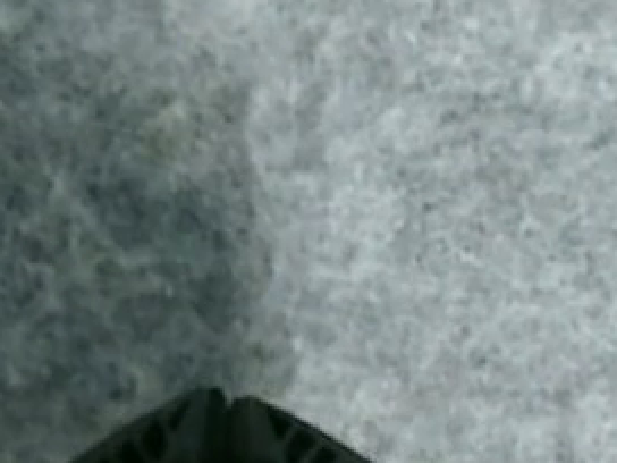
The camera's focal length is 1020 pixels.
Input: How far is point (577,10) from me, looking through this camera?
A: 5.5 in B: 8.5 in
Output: A
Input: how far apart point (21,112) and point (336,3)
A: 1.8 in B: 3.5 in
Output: A
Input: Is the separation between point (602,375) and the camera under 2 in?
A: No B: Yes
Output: A
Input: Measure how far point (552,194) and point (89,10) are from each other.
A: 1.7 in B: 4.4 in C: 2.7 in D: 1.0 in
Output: C
